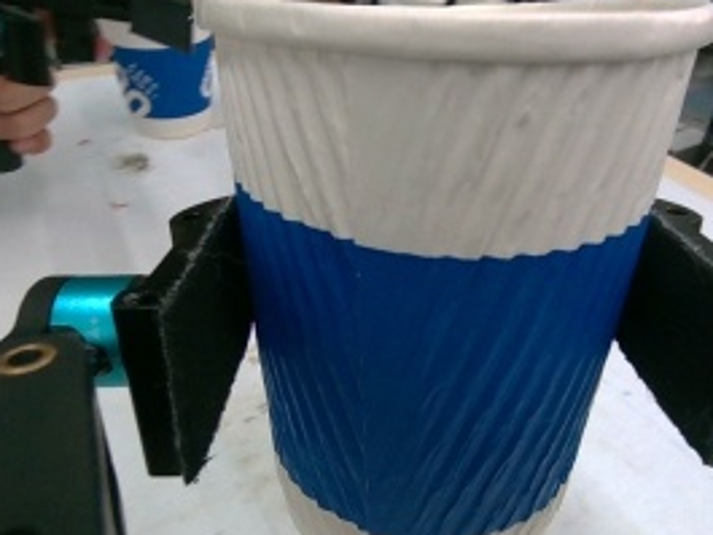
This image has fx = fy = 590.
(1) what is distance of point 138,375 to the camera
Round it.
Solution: 7 centimetres
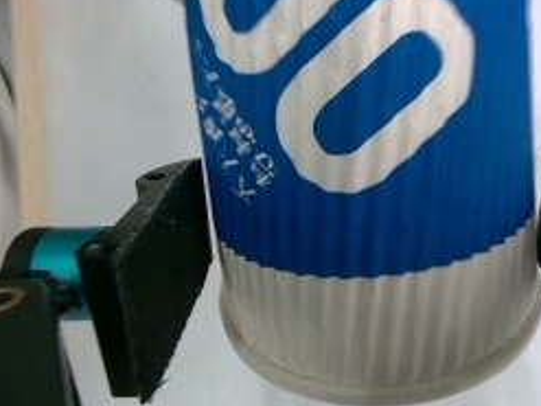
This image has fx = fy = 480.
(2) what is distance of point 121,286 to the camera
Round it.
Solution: 7 centimetres
